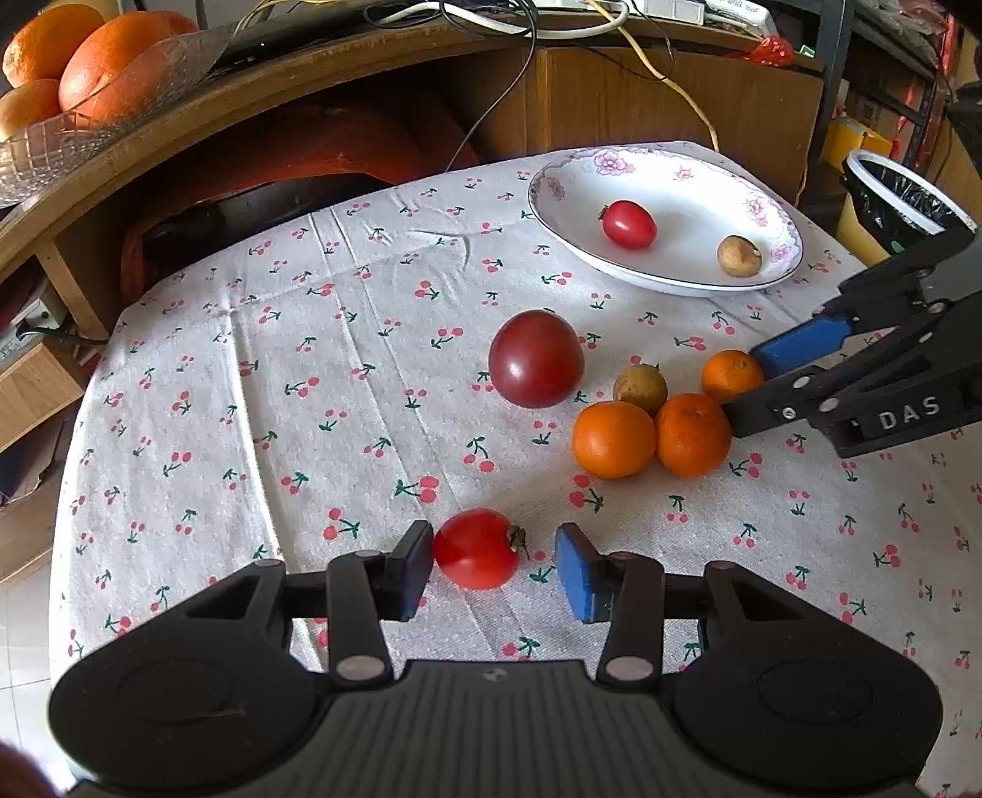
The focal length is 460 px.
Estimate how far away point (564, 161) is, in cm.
29.0
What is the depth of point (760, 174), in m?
0.45
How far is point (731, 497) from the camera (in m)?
0.17
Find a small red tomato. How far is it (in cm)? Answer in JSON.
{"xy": [478, 548], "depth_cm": 14.4}
